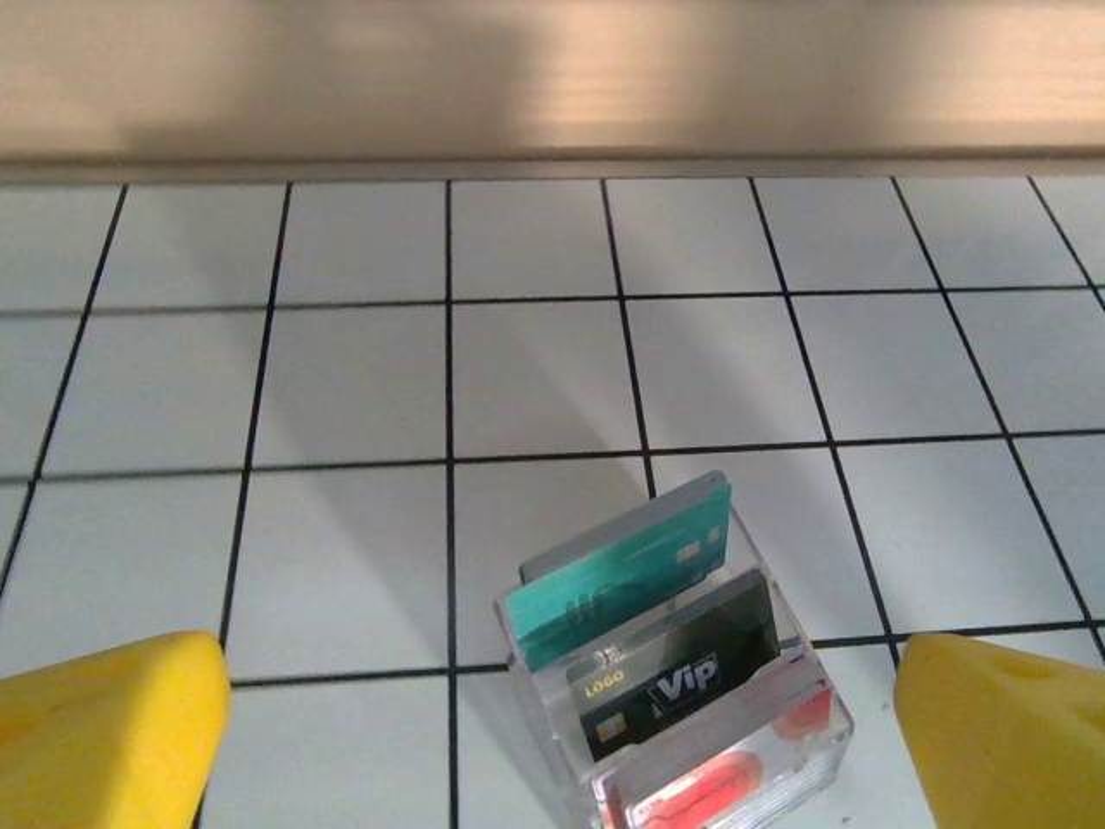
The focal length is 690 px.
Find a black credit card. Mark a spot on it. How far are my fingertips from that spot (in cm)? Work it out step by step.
Where the fingertips would meet: at (559, 667), depth ≈ 9.4 cm
Black credit card: at (634, 689), depth ≈ 24.8 cm
Forward = object depth − fingertip depth = 24.8 − 9.4 = 15.4 cm
Right of the fingertips ≈ 3.0 cm
Down from the fingertips ≈ 6.5 cm
Straight-line distance = √(forward² + right² + down²) = √(15.4² + 3.0² + 6.5²) = 17.0 cm
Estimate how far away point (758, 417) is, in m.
0.364
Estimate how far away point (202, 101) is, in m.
0.417
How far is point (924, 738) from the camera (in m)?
0.088
